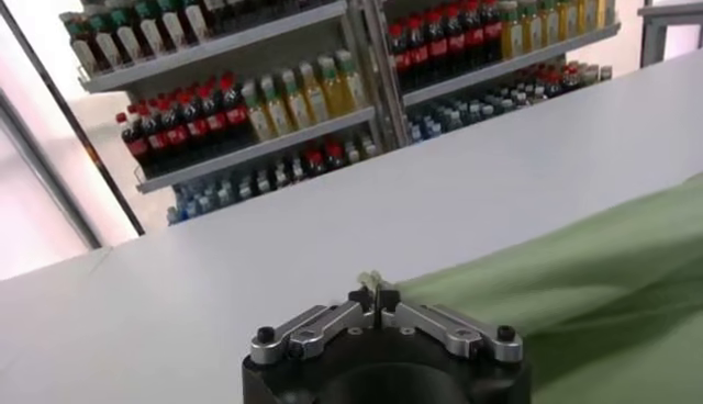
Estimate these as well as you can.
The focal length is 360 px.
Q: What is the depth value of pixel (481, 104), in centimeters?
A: 144.8 cm.
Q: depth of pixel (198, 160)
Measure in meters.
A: 1.276 m.
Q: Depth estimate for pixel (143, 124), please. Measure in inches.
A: 47.4 in.
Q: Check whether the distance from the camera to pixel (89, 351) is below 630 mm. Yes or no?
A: Yes.
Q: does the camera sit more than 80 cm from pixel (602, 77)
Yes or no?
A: Yes.
